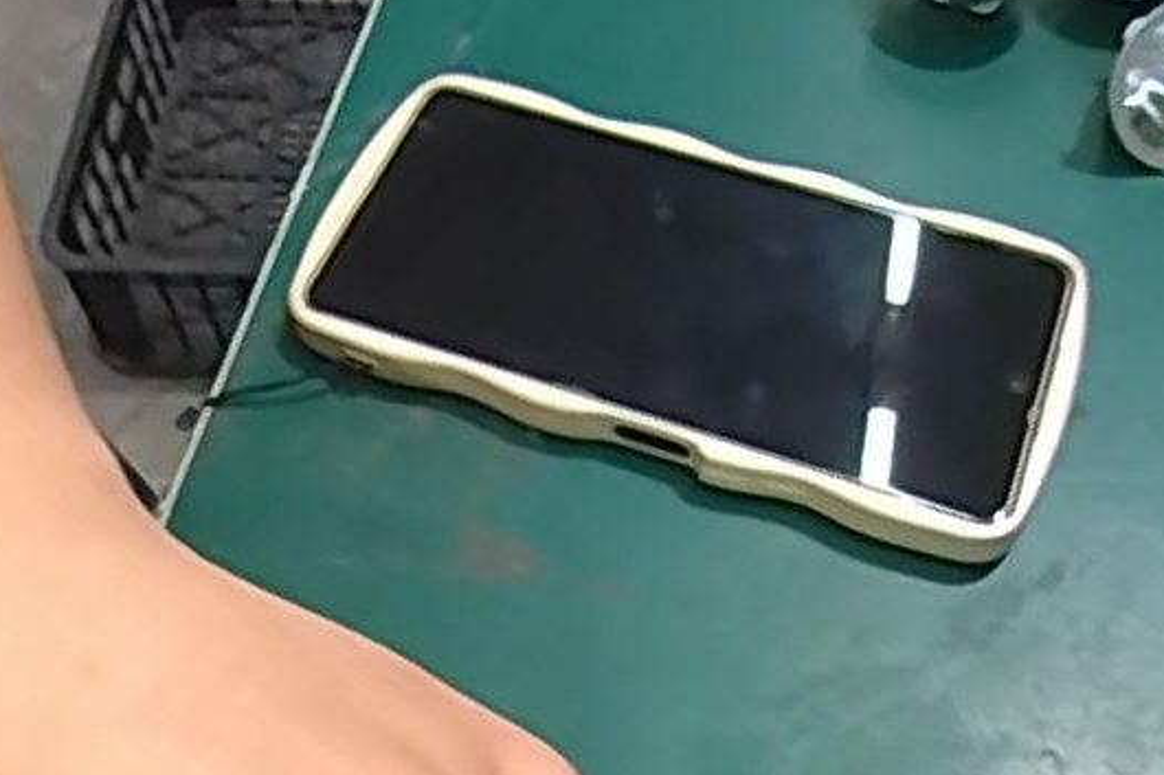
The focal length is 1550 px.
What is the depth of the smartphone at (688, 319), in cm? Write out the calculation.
Opposite edges: (334, 191), (1067, 427)
True size across the view ≈ 17.3 cm
Size in the image = √((1067 - 334)² + (427 - 191)²) = 770 px
Depth = focal length × true size / size in the image = 1550 × 17.3 / 770 = 34.8 cm
